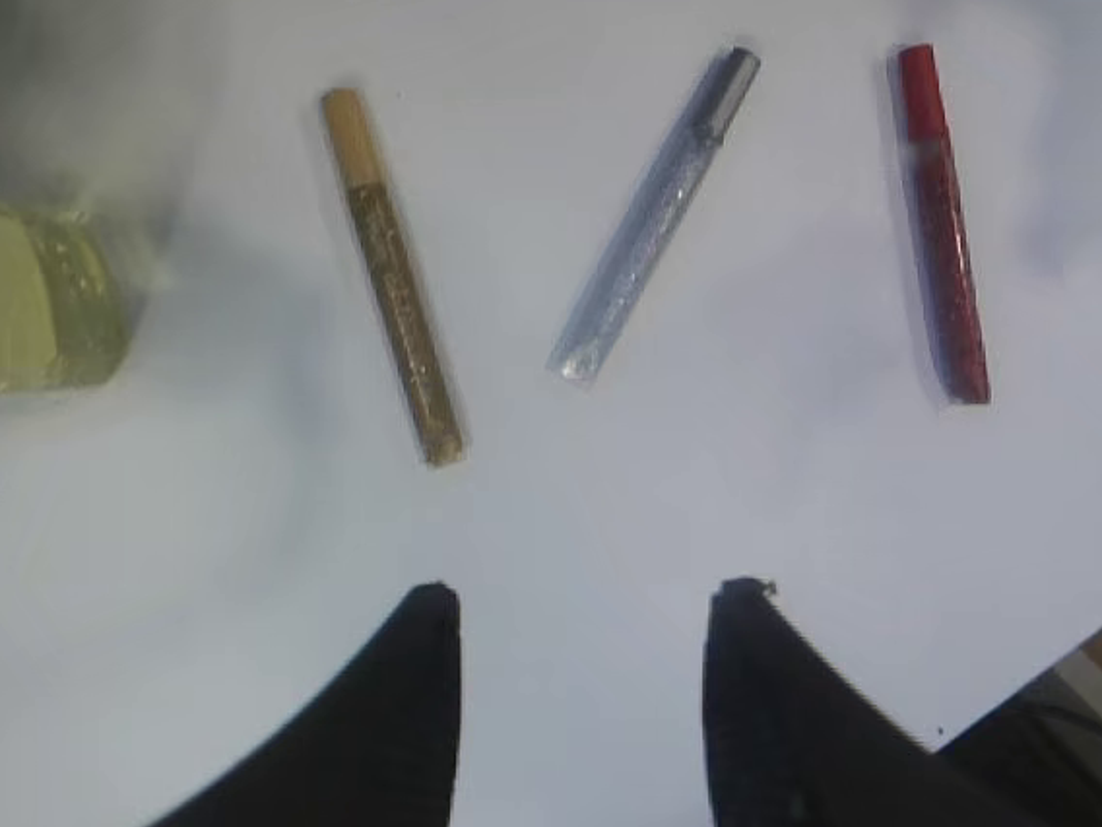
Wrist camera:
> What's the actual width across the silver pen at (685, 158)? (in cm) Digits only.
1.8
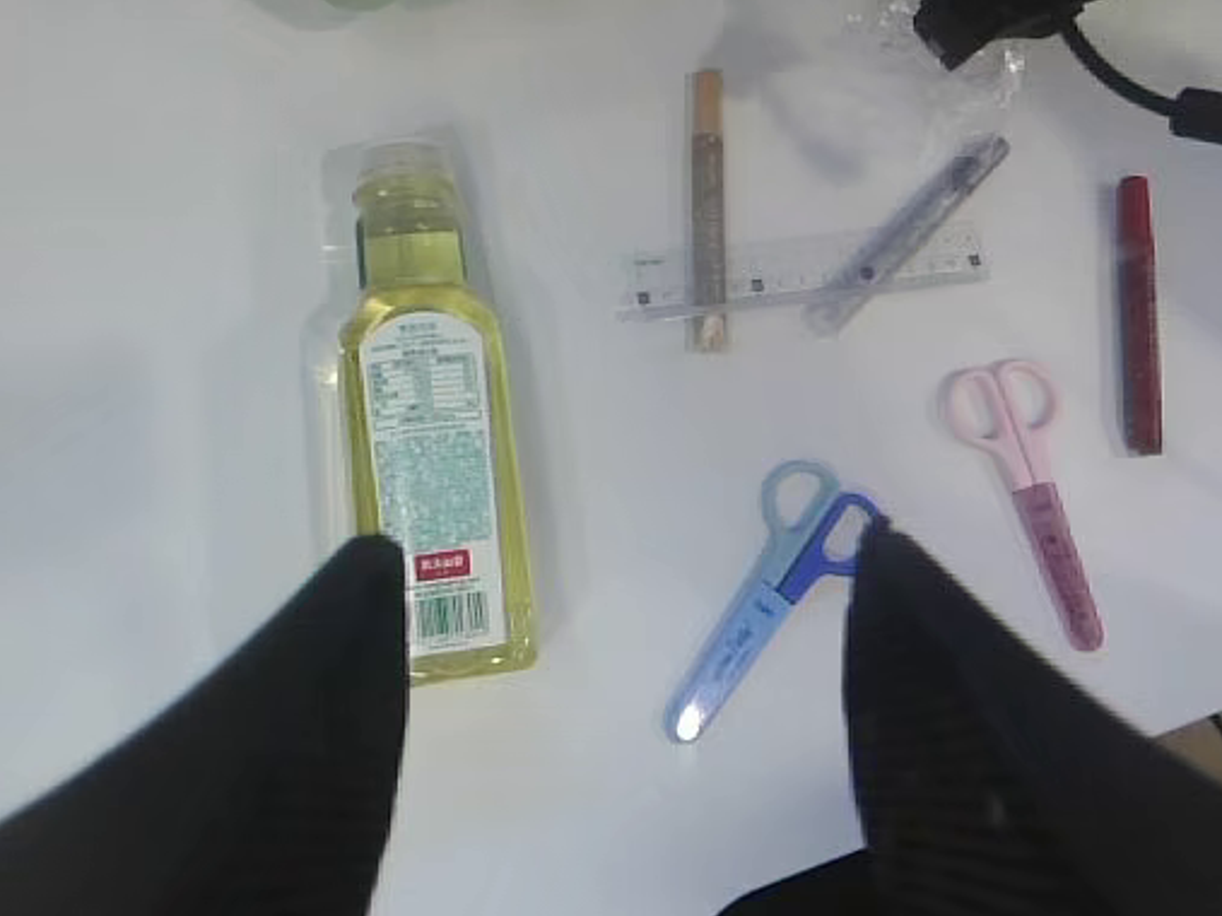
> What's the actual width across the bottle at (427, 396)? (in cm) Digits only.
5.6
